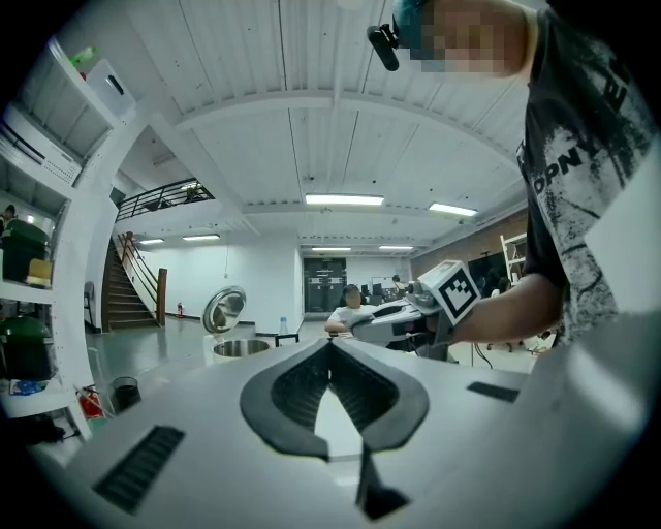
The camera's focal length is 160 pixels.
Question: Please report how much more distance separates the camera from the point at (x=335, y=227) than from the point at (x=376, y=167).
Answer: 2.143 m

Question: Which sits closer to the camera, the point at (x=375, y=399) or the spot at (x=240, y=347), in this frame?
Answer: the point at (x=375, y=399)

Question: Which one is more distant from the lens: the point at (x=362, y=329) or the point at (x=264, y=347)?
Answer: the point at (x=264, y=347)

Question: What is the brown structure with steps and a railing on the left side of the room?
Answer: A staircase

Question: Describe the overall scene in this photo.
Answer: A wide fisheye view shows a large, bright indoor workspace with white walls, a white ceiling and long ceiling lights. A person in a black and white patterned T-shirt stands close by on the right holding a device with a black and white marker, while another person is visible farther back. Dark gripper fingers fill the lower middle, with shelves and a staircase on the left.

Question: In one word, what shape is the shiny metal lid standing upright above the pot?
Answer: Round

